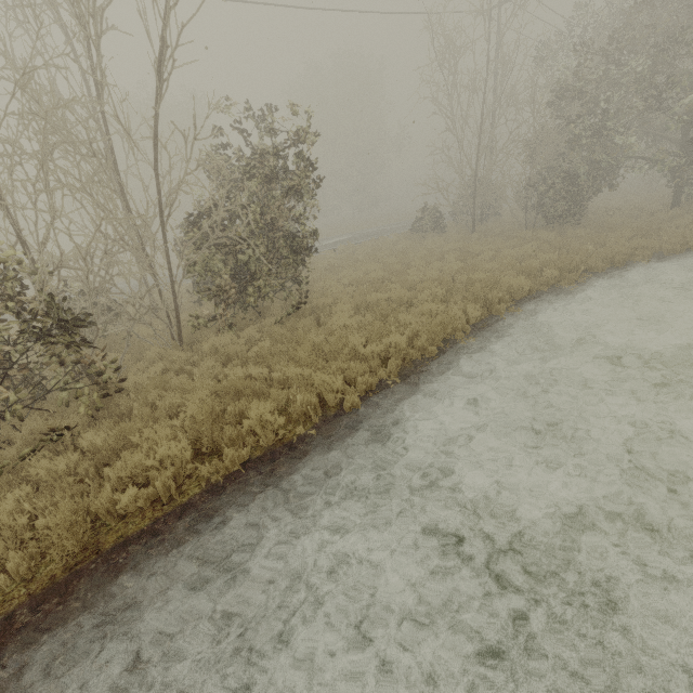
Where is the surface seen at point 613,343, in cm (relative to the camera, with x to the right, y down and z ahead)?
(560, -6, 727)

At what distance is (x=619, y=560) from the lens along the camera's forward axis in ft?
11.5

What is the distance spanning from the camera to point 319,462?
500cm

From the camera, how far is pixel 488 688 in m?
2.75

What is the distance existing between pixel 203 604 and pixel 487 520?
316 cm

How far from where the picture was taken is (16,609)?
3.53 m

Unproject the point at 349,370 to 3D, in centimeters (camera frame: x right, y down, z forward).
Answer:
(5, 46, 659)

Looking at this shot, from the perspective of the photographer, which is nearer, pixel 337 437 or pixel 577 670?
pixel 577 670

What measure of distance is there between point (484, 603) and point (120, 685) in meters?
3.26

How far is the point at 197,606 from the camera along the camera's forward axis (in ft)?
11.2

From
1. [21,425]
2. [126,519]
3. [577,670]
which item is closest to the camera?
[577,670]

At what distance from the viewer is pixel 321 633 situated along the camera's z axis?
315 cm

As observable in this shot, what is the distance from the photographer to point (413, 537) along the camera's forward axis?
388 cm

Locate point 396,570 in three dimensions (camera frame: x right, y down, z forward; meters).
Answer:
(0.52, 2.31, 3.59)

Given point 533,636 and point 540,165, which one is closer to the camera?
point 533,636

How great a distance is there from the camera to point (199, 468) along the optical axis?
4.87 m

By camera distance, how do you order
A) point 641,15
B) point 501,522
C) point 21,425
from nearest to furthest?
point 501,522
point 21,425
point 641,15

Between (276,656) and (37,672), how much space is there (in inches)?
83.4

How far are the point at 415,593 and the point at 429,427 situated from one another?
8.13 ft

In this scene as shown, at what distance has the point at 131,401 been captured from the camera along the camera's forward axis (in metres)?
6.79

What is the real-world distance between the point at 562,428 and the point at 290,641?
4.53m

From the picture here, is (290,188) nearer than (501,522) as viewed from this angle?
No
